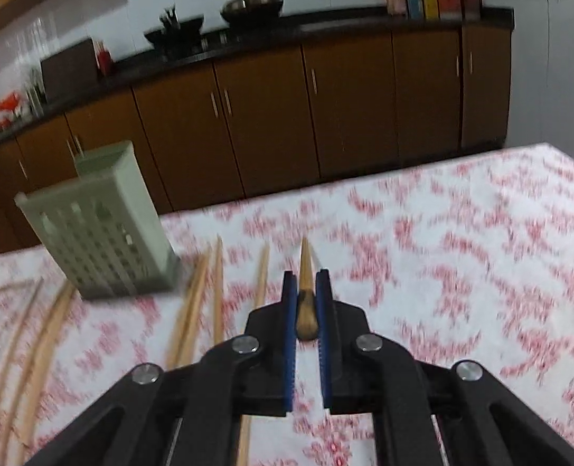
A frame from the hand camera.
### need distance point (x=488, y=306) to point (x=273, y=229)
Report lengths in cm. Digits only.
24.7

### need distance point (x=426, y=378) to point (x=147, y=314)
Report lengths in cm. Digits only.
29.2

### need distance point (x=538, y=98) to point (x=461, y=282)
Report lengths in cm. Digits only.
163.2

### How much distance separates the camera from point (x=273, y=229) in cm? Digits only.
38.1

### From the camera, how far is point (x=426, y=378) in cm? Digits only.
7.1

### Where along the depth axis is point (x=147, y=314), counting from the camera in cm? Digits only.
30.0

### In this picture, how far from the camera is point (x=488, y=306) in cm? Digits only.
23.6

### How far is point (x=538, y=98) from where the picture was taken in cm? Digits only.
118.9

